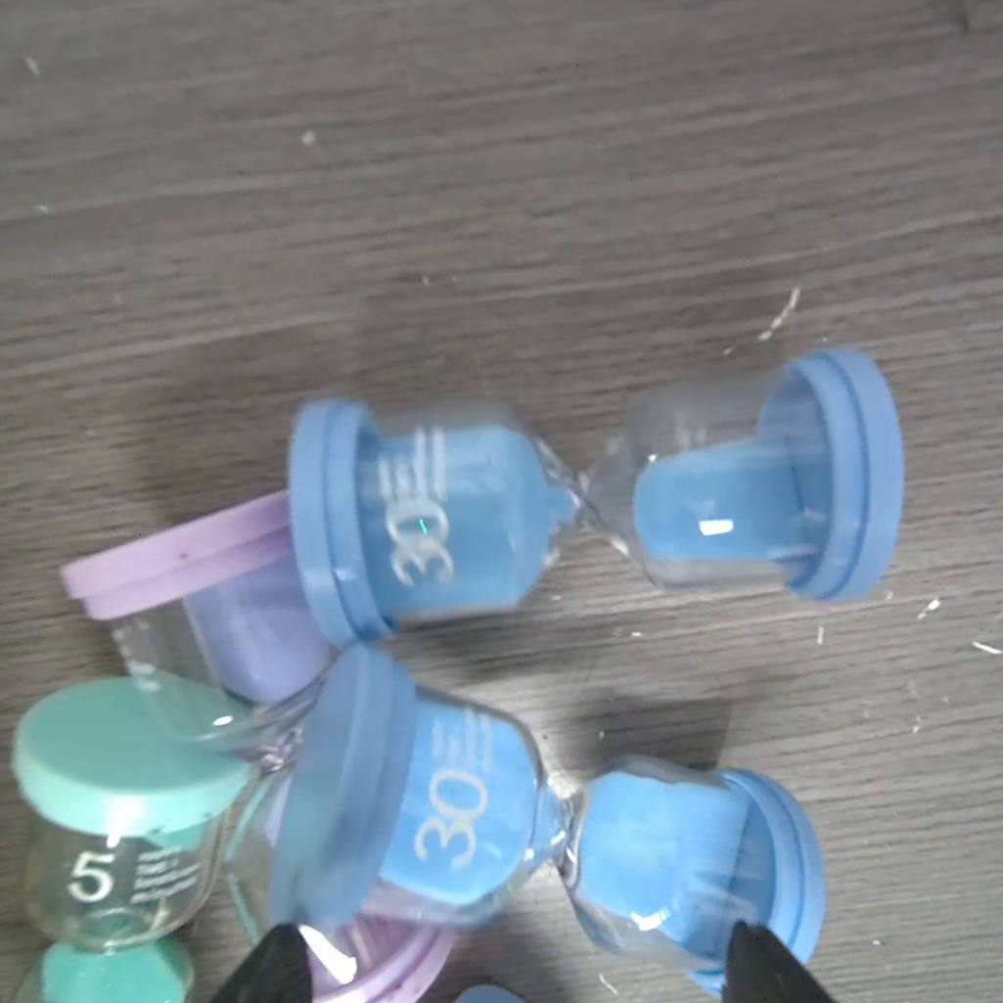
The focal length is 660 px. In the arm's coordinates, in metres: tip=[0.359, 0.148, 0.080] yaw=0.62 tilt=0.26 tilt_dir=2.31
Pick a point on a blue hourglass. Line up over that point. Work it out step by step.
Blue hourglass: pixel (468, 812)
Spot straight below the gripper: (549, 826)
Error right in the image ≈ -0.013 m
Error up in the image ≈ 0.007 m
Image right, in the arm's axes = (cos(yaw), sin(yaw)) = (cos(0.62), sin(0.62)) = (0.814, 0.581)
Image up, in the arm's axes = (-sin(yaw), cos(yaw)) = (-0.581, 0.814)
Move = error right · image right + error up · image up = -0.013 · (0.814, 0.581) + 0.007 · (-0.581, 0.814) = (-0.015, -0.002) m
Goal = tip + move = (0.359, 0.148) + (-0.015, -0.002) = (0.344, 0.146) m
Distance to move = √((-0.015)² + (-0.002)²) = 0.015 m
Lined up already (within 0.02 m)? 0.015 < 0.02, so yes
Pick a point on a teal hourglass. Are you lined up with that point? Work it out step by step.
Teal hourglass: pixel (113, 865)
Spot straight below the gripper: (549, 826)
Error right in the image ≈ -0.089 m
Error up in the image ≈ -0.013 m
Image right, in the arm's axes = (cos(yaw), sin(yaw)) = (cos(0.62), sin(0.62)) = (0.814, 0.581)
Image up, in the arm's axes = (-sin(yaw), cos(yaw)) = (-0.581, 0.814)
Move = error right · image right + error up · image up = -0.089 · (0.814, 0.581) + (-0.013) · (-0.581, 0.814) = (-0.065, -0.062) m
Goal = tip + move = (0.359, 0.148) + (-0.065, -0.062) = (0.294, 0.086) m
Distance to move = √((-0.065)² + (-0.062)²) = 0.090 m
Lined up (within 0.02 m)? 0.090 ≥ 0.02, so no
